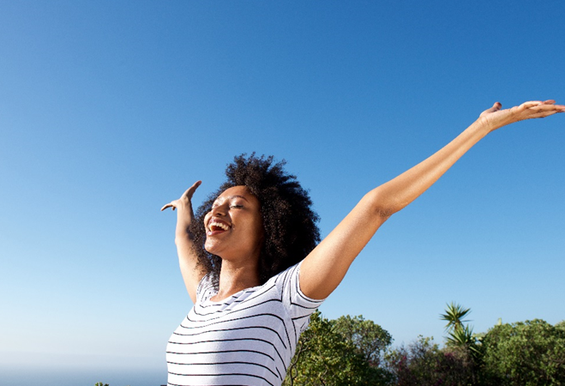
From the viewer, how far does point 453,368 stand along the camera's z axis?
769 inches

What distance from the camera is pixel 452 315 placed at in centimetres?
2554

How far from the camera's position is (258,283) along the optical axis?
218cm

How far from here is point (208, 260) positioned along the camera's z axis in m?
2.68

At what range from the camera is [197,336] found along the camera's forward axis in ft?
5.68

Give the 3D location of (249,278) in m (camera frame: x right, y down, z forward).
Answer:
(-0.17, 0.43, 2.17)

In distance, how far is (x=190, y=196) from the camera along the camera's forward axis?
10.8ft

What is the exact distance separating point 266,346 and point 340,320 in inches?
931

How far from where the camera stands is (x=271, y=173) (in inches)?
99.9

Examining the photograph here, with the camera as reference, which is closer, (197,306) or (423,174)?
(423,174)

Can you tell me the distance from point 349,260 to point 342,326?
935 inches

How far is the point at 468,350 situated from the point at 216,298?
22242 mm

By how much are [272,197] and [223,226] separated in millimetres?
357

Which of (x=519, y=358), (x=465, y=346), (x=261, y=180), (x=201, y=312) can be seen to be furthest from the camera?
(x=465, y=346)

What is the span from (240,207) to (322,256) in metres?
0.84

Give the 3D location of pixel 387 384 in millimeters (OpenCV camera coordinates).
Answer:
(4241, 7778, 17219)

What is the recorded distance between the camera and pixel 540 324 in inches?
750

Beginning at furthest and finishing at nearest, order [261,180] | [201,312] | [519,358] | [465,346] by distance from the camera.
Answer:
1. [465,346]
2. [519,358]
3. [261,180]
4. [201,312]

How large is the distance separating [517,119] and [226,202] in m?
1.41

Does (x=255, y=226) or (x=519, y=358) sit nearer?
(x=255, y=226)

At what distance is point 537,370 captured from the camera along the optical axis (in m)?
17.6

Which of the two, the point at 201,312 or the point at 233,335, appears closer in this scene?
the point at 233,335

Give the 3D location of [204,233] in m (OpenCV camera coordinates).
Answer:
(-0.51, 0.27, 2.79)
